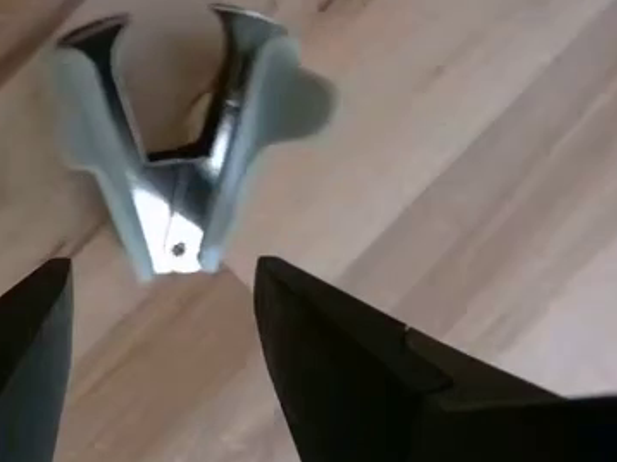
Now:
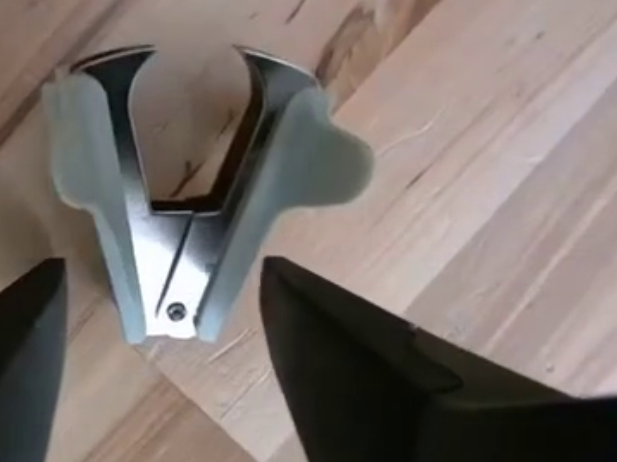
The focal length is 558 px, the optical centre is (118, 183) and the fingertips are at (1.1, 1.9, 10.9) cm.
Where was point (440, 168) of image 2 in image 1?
[458, 63]
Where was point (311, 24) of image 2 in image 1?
out of view
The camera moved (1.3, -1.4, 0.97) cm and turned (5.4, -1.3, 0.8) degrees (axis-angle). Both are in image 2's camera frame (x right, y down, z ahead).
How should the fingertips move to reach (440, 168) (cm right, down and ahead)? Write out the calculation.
Match in image 1: (458, 63)
Lens distortion: small
With the camera's turn undone = (458, 63) rotated by (-5.4, 1.3, -0.8) degrees = (469, 111)
Parallax in y = 111 - 168 = -57 px
Pixels from centre = 111 - 183 = -72 px
Depth = (focal length * move down - pixels from centre * move ahead) / parallax = (558 * (-1.4) - (-72) * 0.97) / (-57) = (-781.2 - (-69.84)) / (-57) = -711.36 / (-57) = 12.5 cm
Right of the camera = (x - centre x) * depth / focal length = (440 - 118) * 12.5 / 558 = 7.2 cm
Down from the camera = (y - centre y) * depth / focal length = (168 - 183) * 12.5 / 558 = -0.3 cm
Offset = (right, down, depth) - fingertips = (7.2, -0.3, 12.5) - (1.1, 1.9, 10.9) = (6.1, -2.2, 1.6) cm
Between the fingers? no
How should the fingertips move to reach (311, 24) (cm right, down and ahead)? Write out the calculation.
Match in image 1: out of view, so can't triangulate
Depth: about 11.7 cm
Right of the camera = (x - centre x) * depth / focal length = (311 - 118) * 11.7 / 558 = 4.0 cm
Down from the camera = (y - centre y) * depth / focal length = (24 - 183) * 11.7 / 558 = -3.3 cm
Offset = (right, down, depth) - fingertips = (4.0, -3.3, 11.7) - (1.1, 1.9, 10.9) = (2.9, -5.2, 0.8) cm
Between the fingers? no
